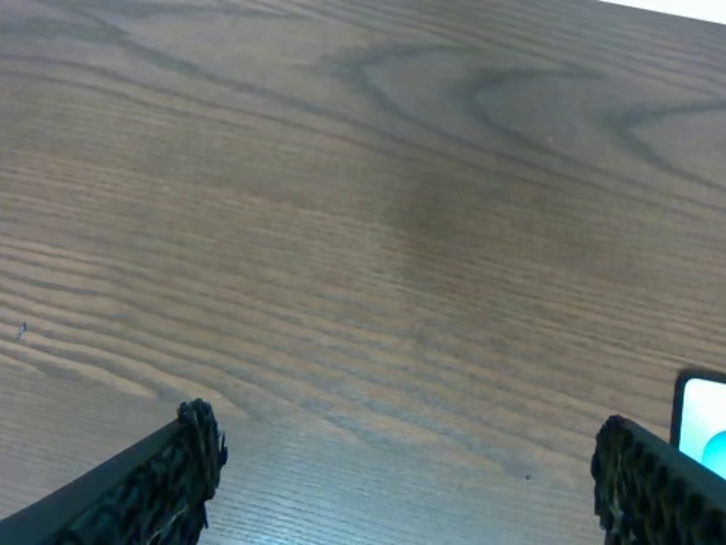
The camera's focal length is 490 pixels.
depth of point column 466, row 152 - 34.0cm
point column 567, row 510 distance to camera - 28.5cm
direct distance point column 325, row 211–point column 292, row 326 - 8.0cm
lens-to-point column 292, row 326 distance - 32.3cm
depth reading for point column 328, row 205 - 33.9cm
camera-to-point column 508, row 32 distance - 35.9cm
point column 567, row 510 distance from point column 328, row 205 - 24.6cm
